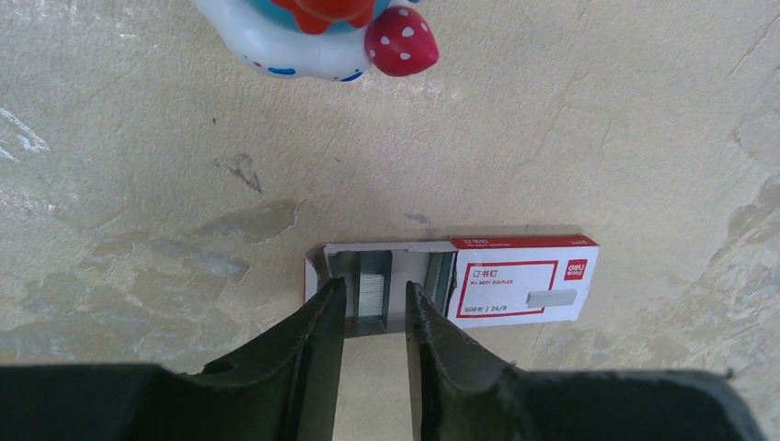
Question: How far must I push the gripper forward so the fingertips line up with the small red-and-white cardboard box located at (497, 280)? Answer in a sentence.
Answer: Looking down the gripper's axis, the fingertips are behind the small red-and-white cardboard box located at (497, 280) by 0.010 meters.

Question: Can you confirm the small red-and-white cardboard box located at (497, 280) lies to the right of the end effector?
Answer: Yes

